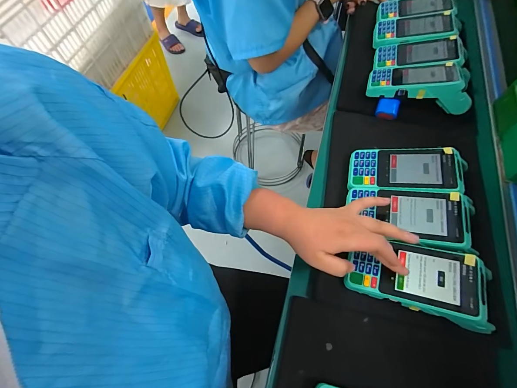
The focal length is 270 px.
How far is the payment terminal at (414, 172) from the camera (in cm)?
40.9
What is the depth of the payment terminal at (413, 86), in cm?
48.1
